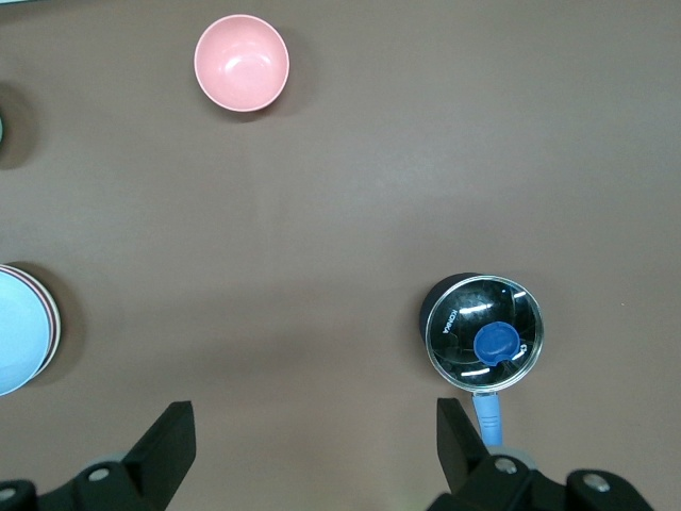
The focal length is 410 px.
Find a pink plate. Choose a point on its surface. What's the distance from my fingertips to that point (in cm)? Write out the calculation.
Where the fingertips would meet: at (316, 407), depth ≈ 16.4 cm
Pink plate: at (239, 55), depth ≈ 62.8 cm
Forward = object depth - fingertip depth = 62.8 - 16.4 = 46.4 cm
Right of the fingertips ≈ -14.8 cm
Down from the fingertips ≈ -36.8 cm
Total distance = √(forward² + right² + down²) = √(46.4² + (-14.8)² + (-36.8)²) = 61.0 cm
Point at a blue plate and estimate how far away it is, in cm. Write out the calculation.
Location: (25, 319)
Opposite edges: (25, 283), (25, 383)
Apparent size = 383 - 283 = 100 px
Real size ≈ 15.3 cm
Distance from the camera = focal length × real size / apparent size = 410 × 15.3 / 100 = 62.7 cm
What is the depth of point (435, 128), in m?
0.65
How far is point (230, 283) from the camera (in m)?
0.66
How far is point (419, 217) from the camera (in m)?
0.66
